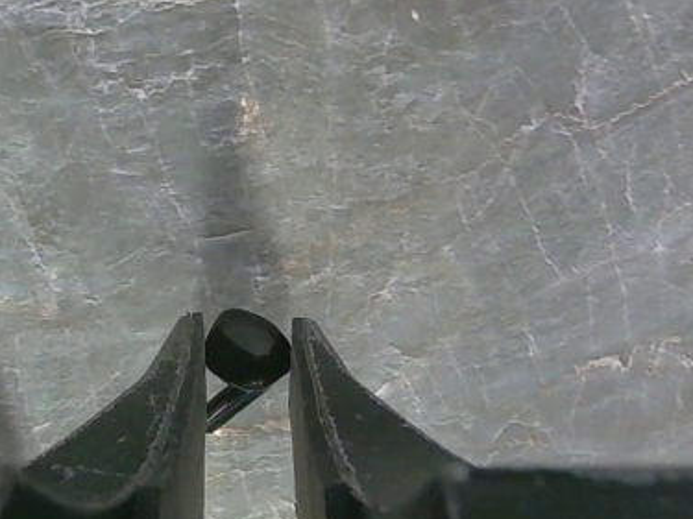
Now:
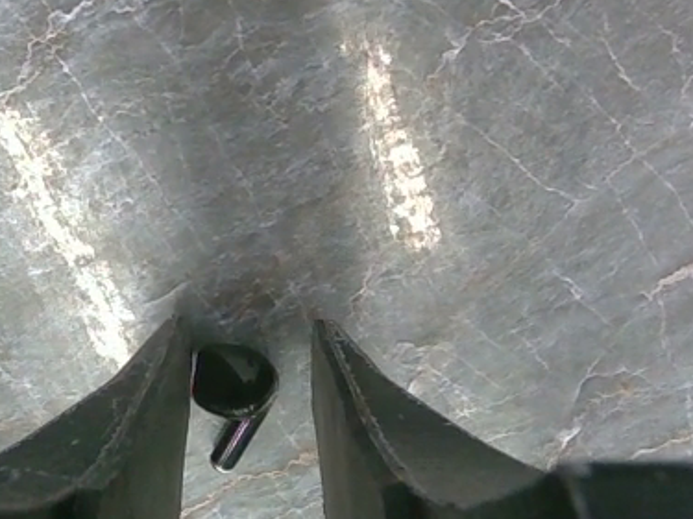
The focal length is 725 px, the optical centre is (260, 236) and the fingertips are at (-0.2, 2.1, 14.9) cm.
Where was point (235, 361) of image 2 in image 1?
[254, 331]
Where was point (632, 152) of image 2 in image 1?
[612, 255]
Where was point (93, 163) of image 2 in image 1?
[218, 95]
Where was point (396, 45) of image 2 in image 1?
[494, 104]
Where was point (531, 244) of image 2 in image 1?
[518, 299]
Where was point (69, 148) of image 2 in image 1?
[204, 73]
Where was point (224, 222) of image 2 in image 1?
[302, 191]
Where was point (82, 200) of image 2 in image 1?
[193, 123]
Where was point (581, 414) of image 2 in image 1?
[494, 452]
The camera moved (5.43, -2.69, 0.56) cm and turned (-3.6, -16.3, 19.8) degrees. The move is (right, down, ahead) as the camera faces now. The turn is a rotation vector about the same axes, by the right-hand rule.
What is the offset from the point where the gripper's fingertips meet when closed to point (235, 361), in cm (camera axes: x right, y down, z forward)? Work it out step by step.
In image 1: (254, 331)
Lens distortion: small
With the camera's turn undone = (254, 331) rotated by (3.6, 16.3, -19.8) degrees = (487, 249)
Shift in x = 487 − 235 = 252 px
Pixels from centre = 487 − 260 = 227 px
Depth = (focal length × move right − pixels from centre × move ahead) / shift = (725 × 5.43 − 227 × 0.56) / 252 = (3936.75 − 127.12) / 252 = 3809.63 / 252 = 15.1 cm
Right of the camera = (x − centre x) × depth / focal length = (235 − 260) × 15.1 / 725 = -0.5 cm
Down from the camera = (y − centre y) × depth / focal length = (361 − 236) × 15.1 / 725 = 2.6 cm
Offset = (right, down, depth) − fingertips = (-0.5, 2.6, 15.1) − (-0.2, 2.1, 14.9) = (-0.3, 0.5, 0.2) cm
Between the fingers? yes
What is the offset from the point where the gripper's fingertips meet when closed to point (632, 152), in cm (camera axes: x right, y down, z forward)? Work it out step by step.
In image 1: (612, 255)
Lens distortion: small
With the camera's turn undone = (612, 255) rotated by (3.6, 16.3, -19.8) degrees = (889, 22)
Shift in x = 889 − 632 = 257 px
Pixels from centre = 889 − 260 = 629 px
Depth = (focal length × move right − pixels from centre × move ahead) / shift = (725 × 5.43 − 629 × 0.56) / 257 = (3936.75 − 352.24) / 257 = 3584.51 / 257 = 13.9 cm
Right of the camera = (x − centre x) × depth / focal length = (632 − 260) × 13.9 / 725 = 7.1 cm
Down from the camera = (y − centre y) × depth / focal length = (152 − 236) × 13.9 / 725 = -1.6 cm
Offset = (right, down, depth) − fingertips = (7.1, -1.6, 13.9) − (-0.2, 2.1, 14.9) = (7.3, -3.7, -1.0) cm
Between the fingers? no
